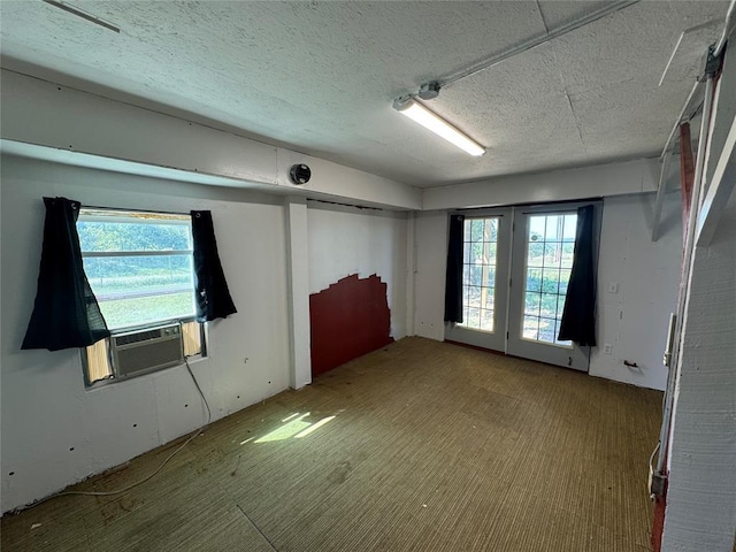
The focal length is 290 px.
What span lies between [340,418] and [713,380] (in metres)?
2.53

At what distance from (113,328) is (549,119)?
3489 millimetres

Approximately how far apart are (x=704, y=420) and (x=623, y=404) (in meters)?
2.51

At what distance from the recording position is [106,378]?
215 centimetres

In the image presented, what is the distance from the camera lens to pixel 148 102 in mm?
1771

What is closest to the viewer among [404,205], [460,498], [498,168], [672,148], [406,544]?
[406,544]

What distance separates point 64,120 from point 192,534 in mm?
2455

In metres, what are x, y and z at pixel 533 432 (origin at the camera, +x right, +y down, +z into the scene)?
(1.47, 1.40, 2.55)

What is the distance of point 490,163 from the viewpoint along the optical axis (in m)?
3.07

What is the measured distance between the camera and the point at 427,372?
3791 mm

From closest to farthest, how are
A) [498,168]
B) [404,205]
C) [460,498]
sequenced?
[460,498]
[498,168]
[404,205]

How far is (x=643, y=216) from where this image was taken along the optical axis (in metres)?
3.22

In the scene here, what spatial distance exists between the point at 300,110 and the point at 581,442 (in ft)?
11.1

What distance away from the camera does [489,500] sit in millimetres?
1882

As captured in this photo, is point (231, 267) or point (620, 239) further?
point (620, 239)

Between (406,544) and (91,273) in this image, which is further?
(91,273)

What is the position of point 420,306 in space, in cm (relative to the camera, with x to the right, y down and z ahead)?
(94, 55, 516)

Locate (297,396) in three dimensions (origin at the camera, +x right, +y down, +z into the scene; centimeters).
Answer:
(-79, 135, 322)

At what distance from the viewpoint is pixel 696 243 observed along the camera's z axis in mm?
1036

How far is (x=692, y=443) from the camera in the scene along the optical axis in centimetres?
109

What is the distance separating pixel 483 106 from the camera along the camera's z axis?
179 centimetres

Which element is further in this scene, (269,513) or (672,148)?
(672,148)

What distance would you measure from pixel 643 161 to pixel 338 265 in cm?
351
